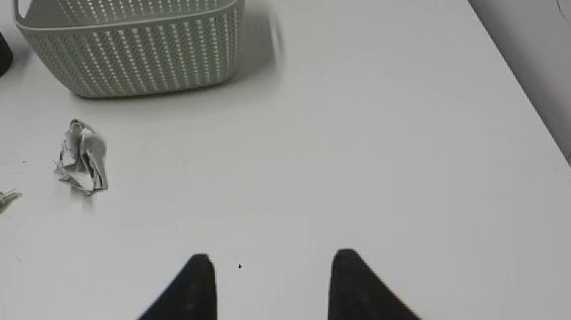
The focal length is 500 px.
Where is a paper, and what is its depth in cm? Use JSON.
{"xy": [79, 166], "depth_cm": 43.5}
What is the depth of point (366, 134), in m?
0.443
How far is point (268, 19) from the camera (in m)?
0.555
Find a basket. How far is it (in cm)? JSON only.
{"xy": [118, 28], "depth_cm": 41.8}
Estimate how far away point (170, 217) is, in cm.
40.3
